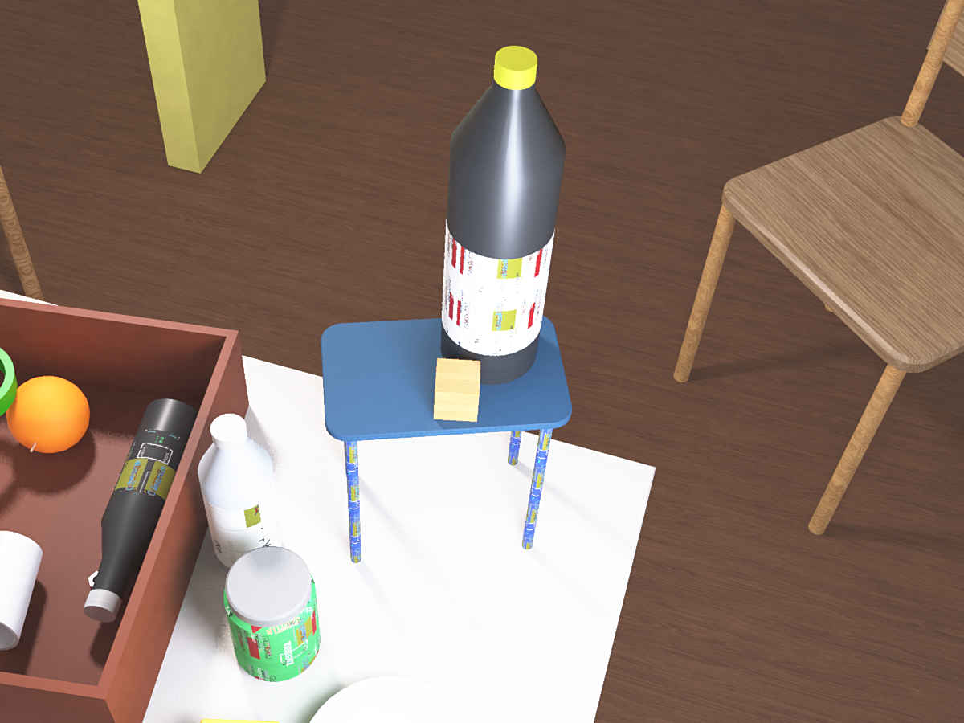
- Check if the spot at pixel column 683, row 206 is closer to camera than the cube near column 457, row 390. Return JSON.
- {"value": false}
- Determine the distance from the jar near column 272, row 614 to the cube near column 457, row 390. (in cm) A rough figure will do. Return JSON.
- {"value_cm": 25}
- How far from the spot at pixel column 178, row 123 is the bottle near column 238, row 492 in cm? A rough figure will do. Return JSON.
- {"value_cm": 154}
